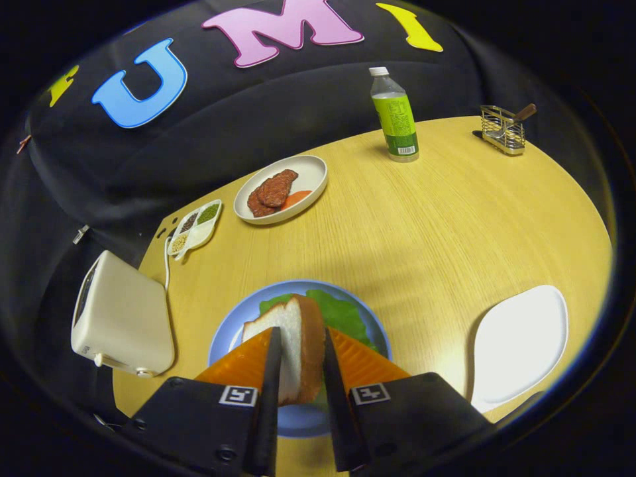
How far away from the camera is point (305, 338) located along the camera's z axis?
114 millimetres

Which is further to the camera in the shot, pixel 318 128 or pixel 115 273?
pixel 318 128

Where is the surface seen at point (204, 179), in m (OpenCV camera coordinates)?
(-0.358, -0.220, 0.605)

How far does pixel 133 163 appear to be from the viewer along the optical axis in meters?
0.483

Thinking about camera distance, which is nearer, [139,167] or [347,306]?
[347,306]

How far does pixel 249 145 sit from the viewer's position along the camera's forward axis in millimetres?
536

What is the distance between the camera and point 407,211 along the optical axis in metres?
0.285

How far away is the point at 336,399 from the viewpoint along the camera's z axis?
65 millimetres

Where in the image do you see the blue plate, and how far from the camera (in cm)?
(226, 337), 21.4 cm

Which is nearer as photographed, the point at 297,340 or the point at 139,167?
the point at 297,340

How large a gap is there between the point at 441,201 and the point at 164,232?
73.1 centimetres

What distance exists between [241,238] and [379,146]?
14.63 inches

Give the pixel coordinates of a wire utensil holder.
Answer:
(505, 130)

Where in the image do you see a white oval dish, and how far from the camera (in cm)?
(308, 174), 43.2 cm

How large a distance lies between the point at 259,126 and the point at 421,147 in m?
0.405

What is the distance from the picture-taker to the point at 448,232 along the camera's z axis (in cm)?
23.7

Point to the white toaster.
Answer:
(120, 318)

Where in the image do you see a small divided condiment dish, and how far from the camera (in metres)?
(196,226), 0.456 metres

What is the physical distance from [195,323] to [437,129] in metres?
0.706

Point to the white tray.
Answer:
[517, 344]

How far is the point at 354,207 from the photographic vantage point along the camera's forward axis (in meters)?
0.329

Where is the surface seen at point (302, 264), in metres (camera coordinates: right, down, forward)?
(-0.021, 0.040, 0.290)

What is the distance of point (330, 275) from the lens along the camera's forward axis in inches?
10.28
